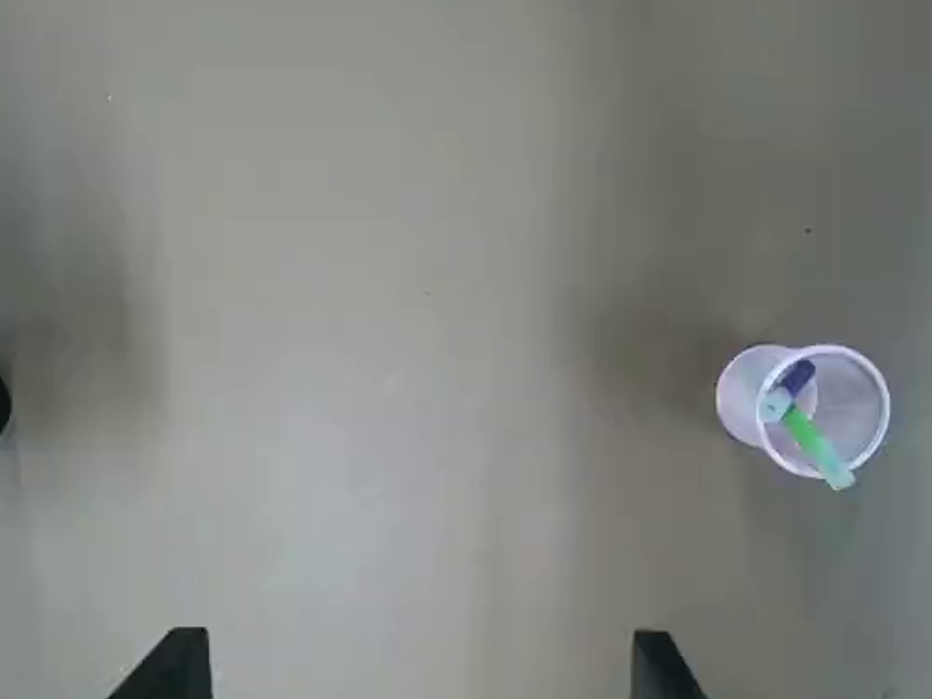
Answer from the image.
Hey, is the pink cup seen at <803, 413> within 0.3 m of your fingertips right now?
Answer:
No
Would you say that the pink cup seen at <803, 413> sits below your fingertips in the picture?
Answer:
No
